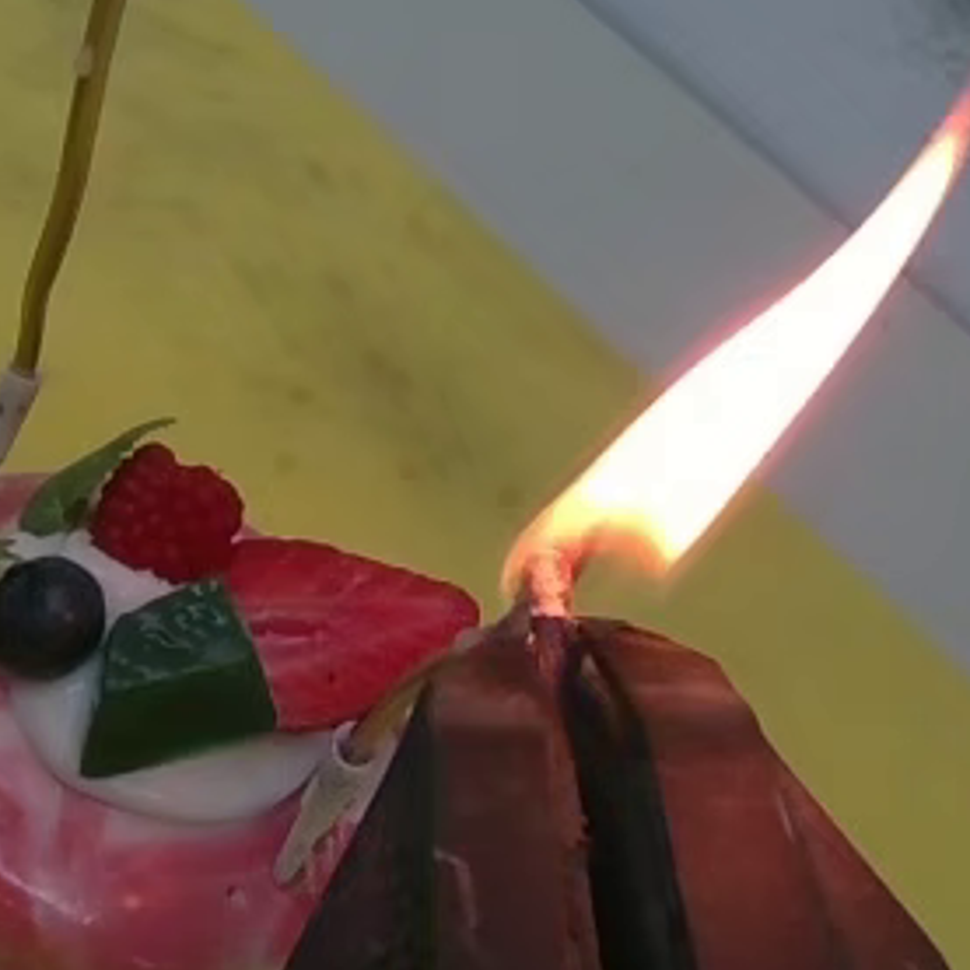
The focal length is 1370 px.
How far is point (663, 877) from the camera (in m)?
0.067
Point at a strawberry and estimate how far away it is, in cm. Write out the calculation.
Position in the image: (166, 516)
Edge pixels: (107, 487), (229, 548)
Span in pixels = sqrt((229 - 107)^2 + (548 - 487)^2) = 136 px
Physical span: about 1.7 cm
Depth = focal length * physical span / span in pixels = 1370 * 1.7 / 136 = 17.1 cm
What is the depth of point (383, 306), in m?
0.392
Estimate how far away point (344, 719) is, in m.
0.171
